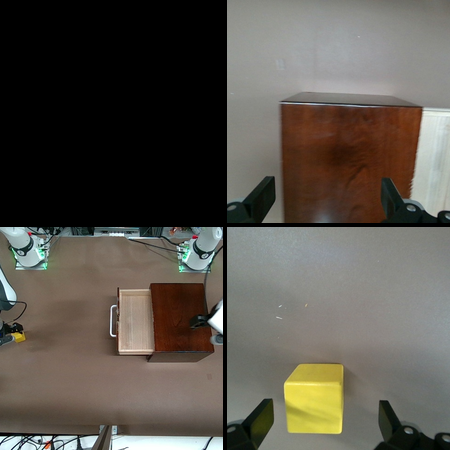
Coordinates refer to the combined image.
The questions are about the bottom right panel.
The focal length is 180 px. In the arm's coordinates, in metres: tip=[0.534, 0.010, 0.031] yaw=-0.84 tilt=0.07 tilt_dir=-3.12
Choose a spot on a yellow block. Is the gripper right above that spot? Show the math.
Yellow block: at (314, 404)
Where the gripper would land: (327, 404)
Gap right in the picture ≈ -0.010 m
Gap up in the picture ≈ 0.008 m
Picture right, in the arm's axes = (cos(yaw), sin(yaw)) = (cos(-0.84), sin(-0.84)) = (0.667, -0.745)
Picture up, in the arm's axes = (-sin(yaw), cos(yaw)) = (0.745, 0.667)
Move = gap right · picture right + gap up · picture up = -0.010 · (0.667, -0.745) + 0.008 · (0.745, 0.667) = (-0.001, 0.013) m
Goal = tip + move = (0.534, 0.010) + (-0.001, 0.013) = (0.533, 0.023) m
Length of the move = √((-0.001)² + 0.013²) = 0.013 m
Lined up (within 0.02 m)? 0.013 < 0.02, so yes
